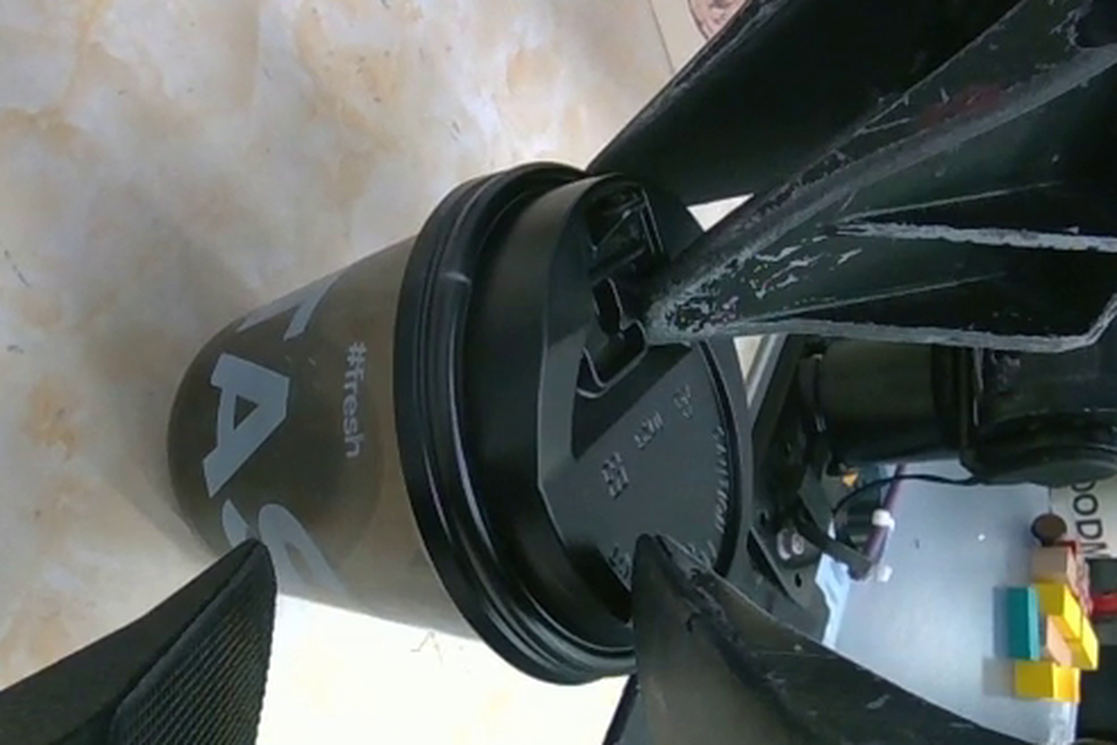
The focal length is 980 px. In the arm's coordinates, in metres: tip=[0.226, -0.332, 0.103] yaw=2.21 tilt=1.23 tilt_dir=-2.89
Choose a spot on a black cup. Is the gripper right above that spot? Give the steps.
Black cup: at (439, 428)
Spot straight below the gripper: (451, 561)
Gap right in the picture ≈ -0.010 m
Gap up in the picture ≈ 0.018 m
Picture right, in the arm's axes = (cos(yaw), sin(yaw)) = (cos(2.21), sin(2.21)) = (-0.597, 0.803)
Picture up, in the arm's axes = (-sin(yaw), cos(yaw)) = (-0.803, -0.597)
Move = gap right * picture right + gap up * picture up = -0.010 * (-0.597, 0.803) + 0.018 * (-0.803, -0.597) = (-0.008, -0.019) m
Goal = tip + move = (0.226, -0.332) + (-0.008, -0.019) = (0.218, -0.351) m
Length of the move = sqrt((-0.008)^2 + (-0.019)^2) = 0.021 m
Lined up (within 0.02 m)? 0.021 >= 0.02, so no
